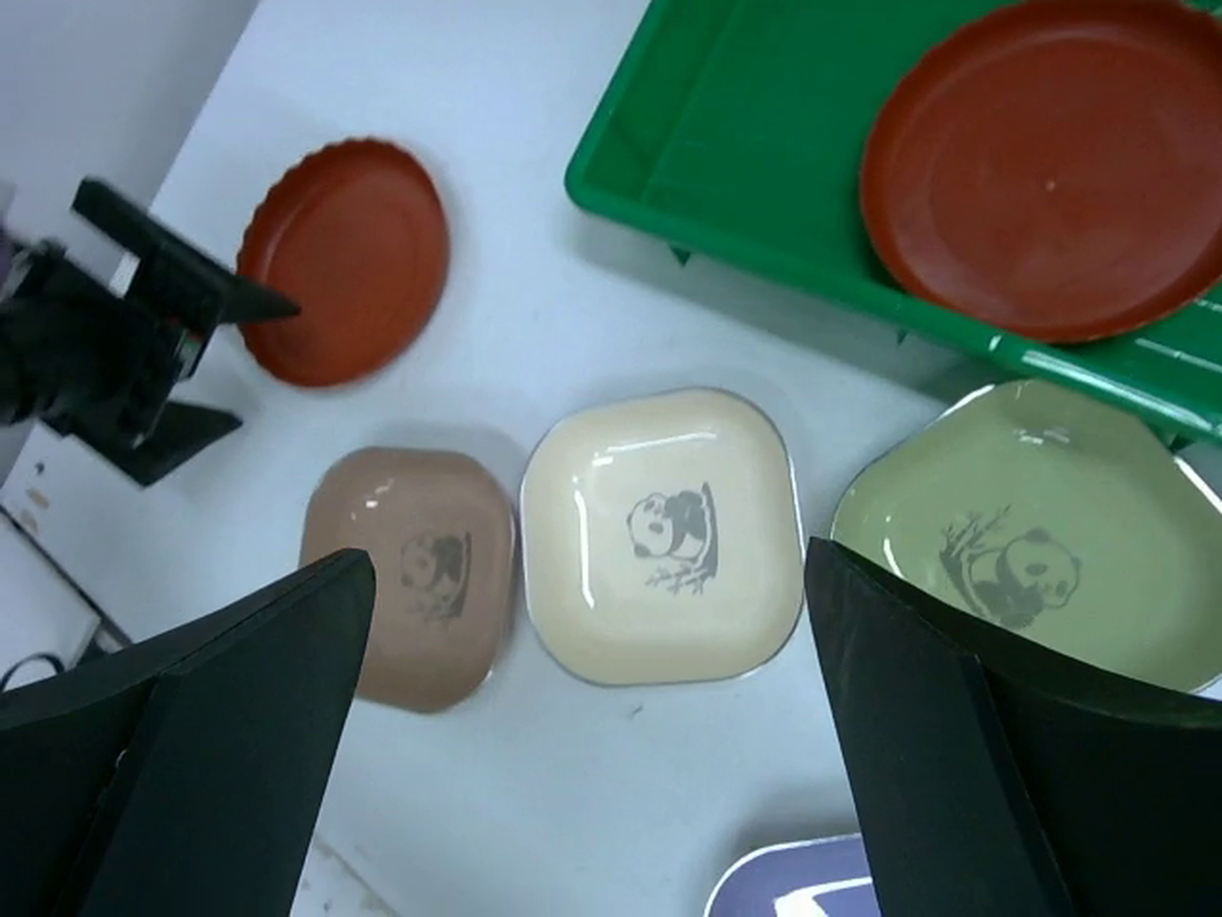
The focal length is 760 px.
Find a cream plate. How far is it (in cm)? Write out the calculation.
Pixel: (659, 514)
Endpoints: (653, 398), (670, 680)
Size in the image = √((670 - 653)² + (680 - 398)²) = 283 px
Actual size ≈ 14.4 cm
Depth = focal length · actual size / size in the image = 760 · 14.4 / 283 = 38.7 cm
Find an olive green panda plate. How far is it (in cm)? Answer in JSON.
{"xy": [1037, 507], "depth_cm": 34.4}
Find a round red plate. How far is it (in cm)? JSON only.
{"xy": [346, 237], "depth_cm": 51.4}
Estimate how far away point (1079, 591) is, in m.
0.33
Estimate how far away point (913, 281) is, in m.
0.36
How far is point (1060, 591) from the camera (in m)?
0.34
